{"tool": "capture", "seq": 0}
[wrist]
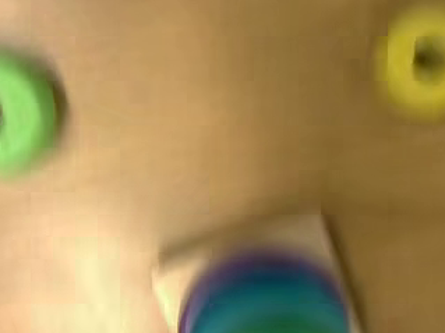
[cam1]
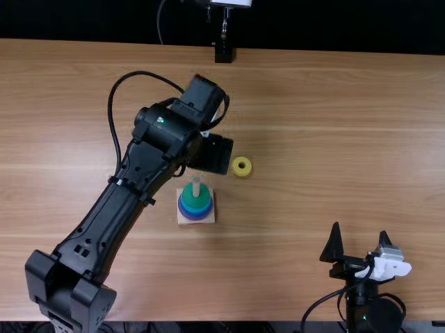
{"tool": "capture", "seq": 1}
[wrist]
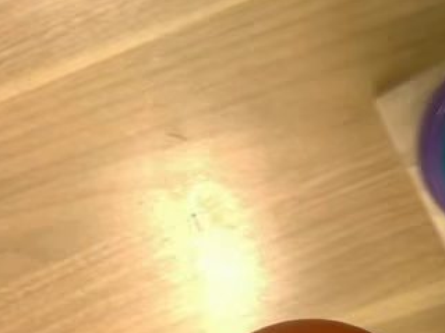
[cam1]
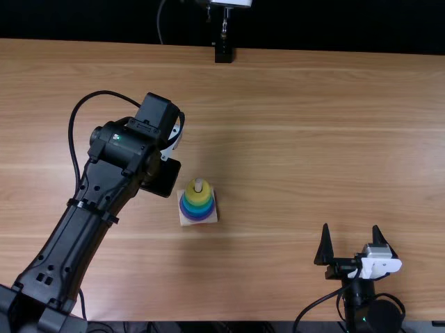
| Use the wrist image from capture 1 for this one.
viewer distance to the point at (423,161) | 209 mm |
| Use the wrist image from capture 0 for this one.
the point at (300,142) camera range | 269 mm |
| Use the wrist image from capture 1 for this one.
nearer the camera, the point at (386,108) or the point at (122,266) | the point at (386,108) |
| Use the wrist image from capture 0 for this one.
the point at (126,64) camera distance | 266 mm |
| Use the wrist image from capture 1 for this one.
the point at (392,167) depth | 247 mm |
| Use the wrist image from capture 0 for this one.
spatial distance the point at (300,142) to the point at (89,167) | 102 mm |
